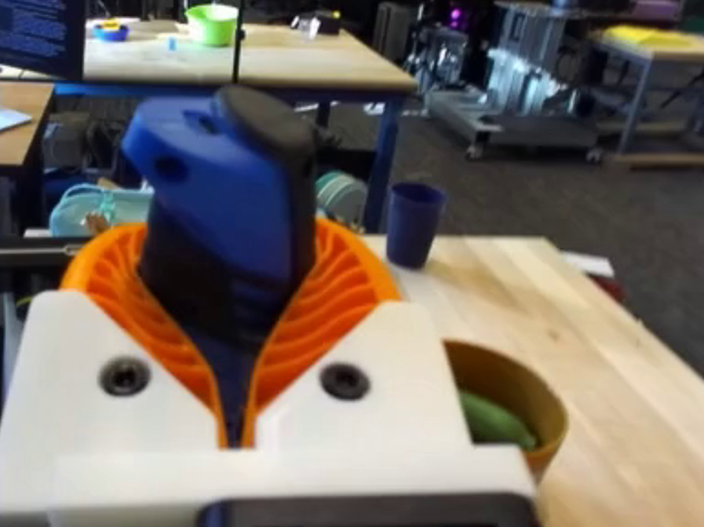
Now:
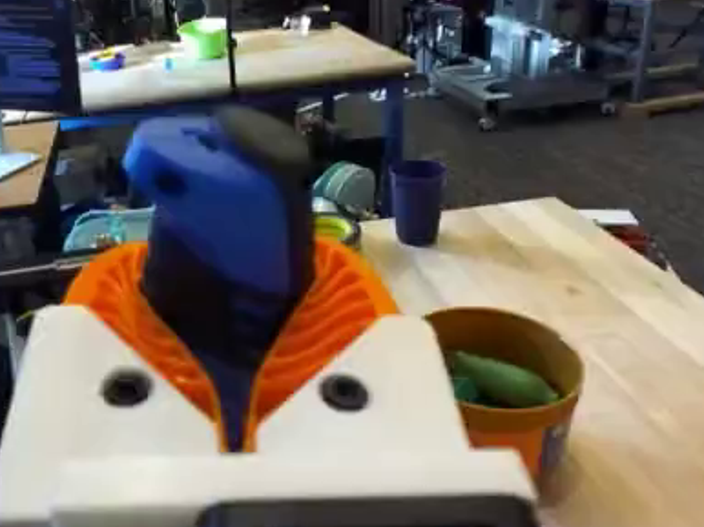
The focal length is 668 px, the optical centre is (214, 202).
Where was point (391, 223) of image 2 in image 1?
[381, 241]
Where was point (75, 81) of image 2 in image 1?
[80, 47]
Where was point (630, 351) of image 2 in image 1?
[604, 405]
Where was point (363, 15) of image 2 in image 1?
[369, 27]
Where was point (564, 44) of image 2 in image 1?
[561, 87]
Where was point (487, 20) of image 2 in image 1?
[490, 52]
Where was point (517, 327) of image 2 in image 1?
[498, 365]
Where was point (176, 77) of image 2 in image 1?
[178, 59]
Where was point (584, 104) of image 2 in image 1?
[571, 149]
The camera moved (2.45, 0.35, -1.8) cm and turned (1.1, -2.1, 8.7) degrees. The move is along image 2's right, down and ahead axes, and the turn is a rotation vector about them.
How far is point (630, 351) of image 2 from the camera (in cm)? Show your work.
In image 1: (604, 405)
Lens distortion: small
Without the rotation = (604, 405) rotated by (-1.1, 2.1, -8.7) degrees = (668, 359)
Disparity in x = 668 − 630 = 38 px
Pixels from centre = 668 − 214 = 454 px
Depth = (focal length × move right − pixels from centre × move ahead) ÷ disparity = (668 × 2.45 − 454 × (-1.8)) ÷ 38 = (1636.6 − (-817.2)) ÷ 38 = 2453.8 ÷ 38 = 64.6 cm
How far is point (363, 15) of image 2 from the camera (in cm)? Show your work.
In image 1: (369, 27)
Lens distortion: small
Without the rotation = (369, 27) rotated by (-1.1, 2.1, -8.7) degrees = (367, 16)
Disparity in x = 367 − 363 = 4 px, too small to triangulate
Depth ≈ 458.0 cm
